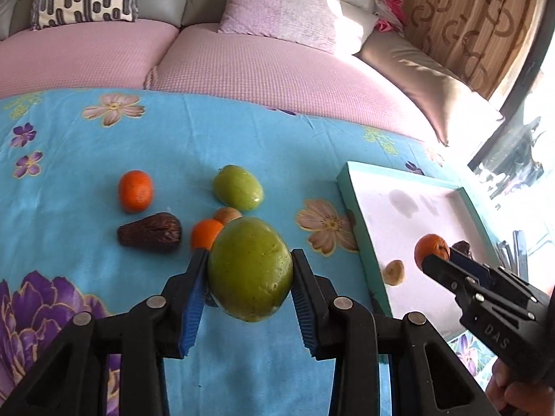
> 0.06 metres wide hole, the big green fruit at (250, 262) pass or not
Yes.
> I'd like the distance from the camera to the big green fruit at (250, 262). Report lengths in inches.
~3.8 inches.
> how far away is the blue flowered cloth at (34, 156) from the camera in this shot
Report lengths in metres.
~0.219 metres.
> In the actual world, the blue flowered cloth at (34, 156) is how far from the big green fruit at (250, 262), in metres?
~0.286 metres.
